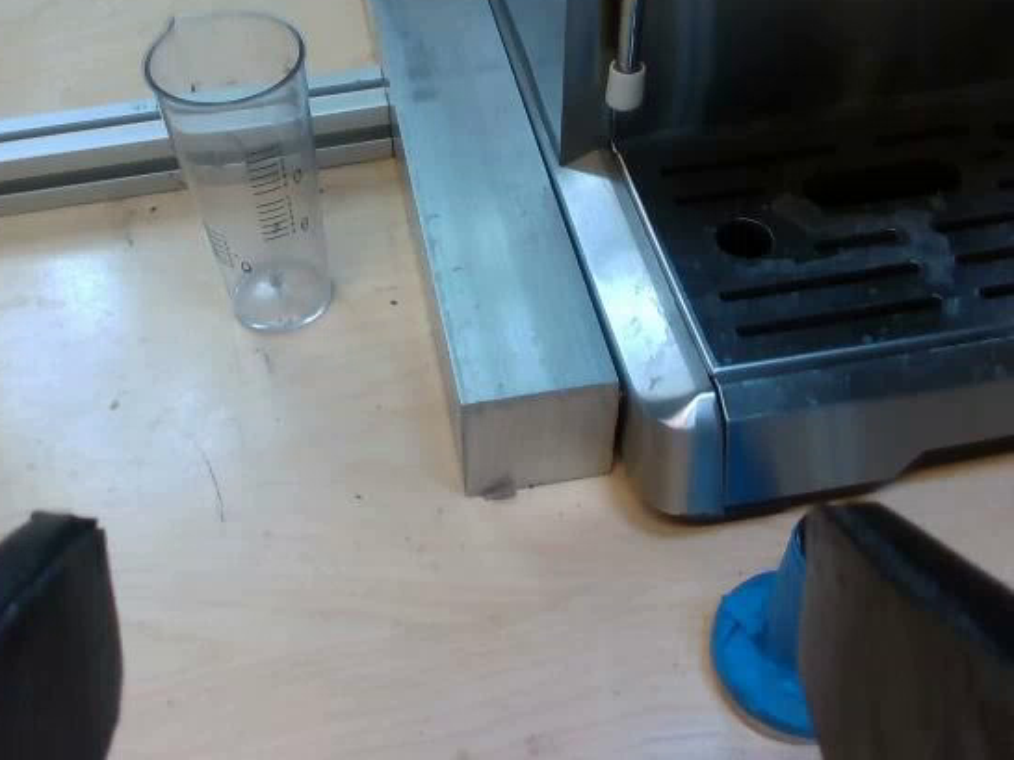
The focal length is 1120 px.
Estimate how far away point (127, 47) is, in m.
0.573
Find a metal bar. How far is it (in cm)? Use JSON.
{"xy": [467, 203], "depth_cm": 40.7}
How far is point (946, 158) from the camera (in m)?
0.401
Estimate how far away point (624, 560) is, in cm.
36.5
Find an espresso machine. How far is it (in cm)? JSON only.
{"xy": [792, 17], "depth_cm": 38.8}
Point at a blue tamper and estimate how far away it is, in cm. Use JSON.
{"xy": [760, 643], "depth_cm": 32.1}
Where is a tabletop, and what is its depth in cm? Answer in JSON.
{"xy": [10, 424], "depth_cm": 41.7}
